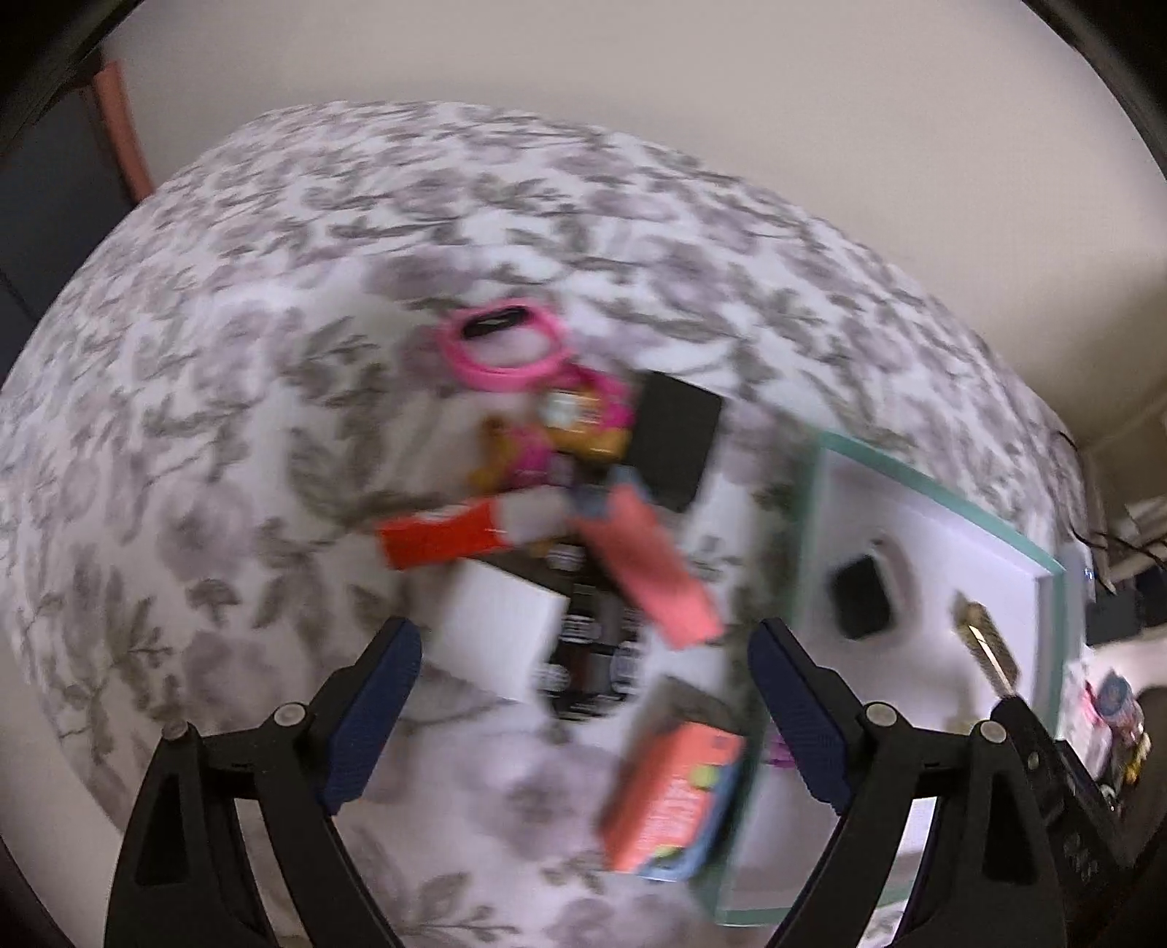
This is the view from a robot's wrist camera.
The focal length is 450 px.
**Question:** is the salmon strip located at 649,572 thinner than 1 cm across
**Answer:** no

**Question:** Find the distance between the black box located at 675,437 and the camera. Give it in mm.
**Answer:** That's 184 mm.

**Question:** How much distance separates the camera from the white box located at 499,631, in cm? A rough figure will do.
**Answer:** Approximately 15 cm.

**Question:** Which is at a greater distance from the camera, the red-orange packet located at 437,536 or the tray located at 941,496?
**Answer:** The tray, it's more distant.

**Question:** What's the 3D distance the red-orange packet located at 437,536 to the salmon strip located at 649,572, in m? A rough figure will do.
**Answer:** Around 0.08 m, point to point.

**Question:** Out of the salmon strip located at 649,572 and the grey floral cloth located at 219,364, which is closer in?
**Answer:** The closer one is the salmon strip.

